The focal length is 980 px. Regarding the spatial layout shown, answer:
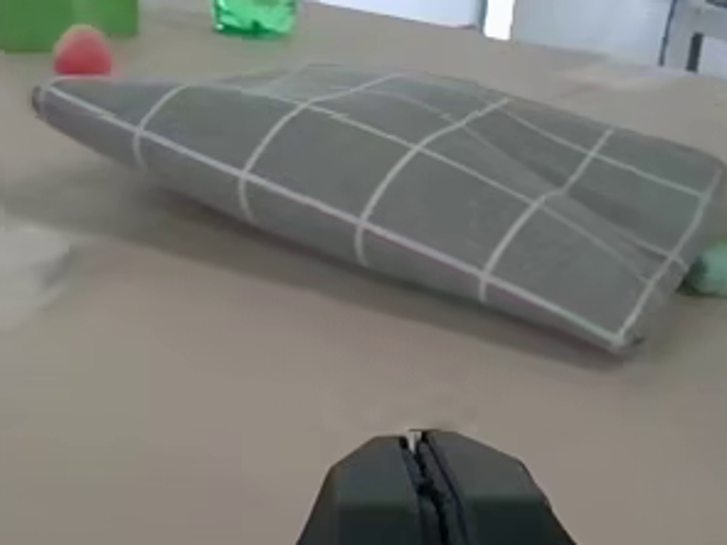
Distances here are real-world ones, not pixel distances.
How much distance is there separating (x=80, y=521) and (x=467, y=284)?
13.5 cm

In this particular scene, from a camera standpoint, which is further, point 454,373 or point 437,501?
point 454,373

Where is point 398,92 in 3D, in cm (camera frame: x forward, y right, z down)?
(35.9, 1.2, -6.3)

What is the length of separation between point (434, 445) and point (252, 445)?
13.3 centimetres

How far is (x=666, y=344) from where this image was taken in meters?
0.277

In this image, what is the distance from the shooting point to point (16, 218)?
0.346 meters

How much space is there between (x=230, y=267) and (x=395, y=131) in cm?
6.8

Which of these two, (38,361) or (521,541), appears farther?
(38,361)

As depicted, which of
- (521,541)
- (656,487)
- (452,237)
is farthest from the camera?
(452,237)

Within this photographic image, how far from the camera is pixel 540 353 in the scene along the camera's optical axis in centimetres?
26.6

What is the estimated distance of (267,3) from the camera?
0.718 meters

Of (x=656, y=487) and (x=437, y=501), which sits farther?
(x=656, y=487)

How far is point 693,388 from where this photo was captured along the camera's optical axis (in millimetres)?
252

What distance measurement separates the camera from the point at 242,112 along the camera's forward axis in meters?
0.324

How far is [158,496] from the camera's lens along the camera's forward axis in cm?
19.5

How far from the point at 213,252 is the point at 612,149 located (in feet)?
0.483

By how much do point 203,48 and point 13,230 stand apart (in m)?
0.384

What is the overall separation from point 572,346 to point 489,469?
7.70 inches

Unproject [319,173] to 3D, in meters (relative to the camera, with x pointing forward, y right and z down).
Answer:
(0.304, -0.014, -0.029)

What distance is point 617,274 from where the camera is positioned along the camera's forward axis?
0.281 meters

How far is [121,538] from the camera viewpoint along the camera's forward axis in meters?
0.182

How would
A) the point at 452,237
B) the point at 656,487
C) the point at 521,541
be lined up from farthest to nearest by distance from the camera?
the point at 452,237, the point at 656,487, the point at 521,541

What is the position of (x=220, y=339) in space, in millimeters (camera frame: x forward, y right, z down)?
(264, -39, 19)
